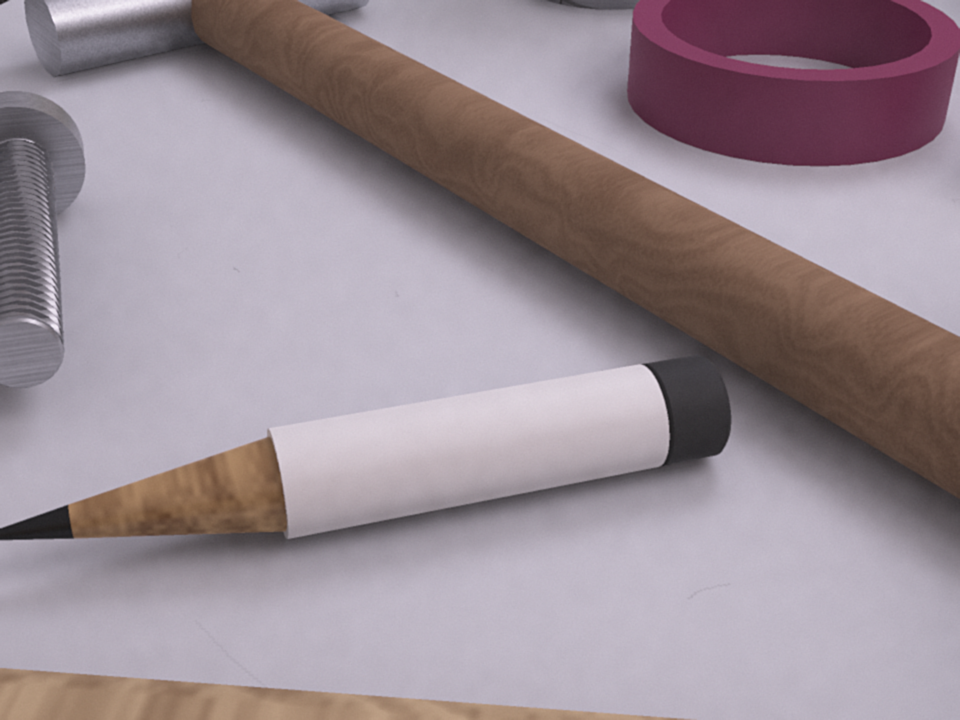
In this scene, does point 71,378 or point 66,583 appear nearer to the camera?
point 66,583

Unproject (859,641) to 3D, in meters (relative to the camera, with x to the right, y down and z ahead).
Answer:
(0.059, 0.044, 0.208)

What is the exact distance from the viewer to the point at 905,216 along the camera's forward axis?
330 mm

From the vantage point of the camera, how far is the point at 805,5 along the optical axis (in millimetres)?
414

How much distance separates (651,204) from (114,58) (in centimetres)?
20.4

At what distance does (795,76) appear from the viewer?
344 millimetres

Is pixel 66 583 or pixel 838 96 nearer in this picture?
pixel 66 583

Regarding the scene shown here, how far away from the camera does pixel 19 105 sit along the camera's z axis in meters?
0.309

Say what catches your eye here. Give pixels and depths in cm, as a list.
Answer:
- marker (419, 457): 22.1 cm

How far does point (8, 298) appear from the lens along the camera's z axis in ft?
0.820

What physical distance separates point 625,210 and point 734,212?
6.1 centimetres

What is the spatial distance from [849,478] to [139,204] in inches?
7.41

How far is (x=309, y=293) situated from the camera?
29.7 cm

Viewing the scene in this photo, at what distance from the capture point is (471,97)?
1.073 feet

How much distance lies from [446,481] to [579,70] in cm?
22.2

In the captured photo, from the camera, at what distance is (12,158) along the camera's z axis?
0.994 ft

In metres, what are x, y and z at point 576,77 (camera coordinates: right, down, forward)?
(0.030, -0.087, 0.408)

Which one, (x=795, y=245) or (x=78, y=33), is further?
(x=78, y=33)
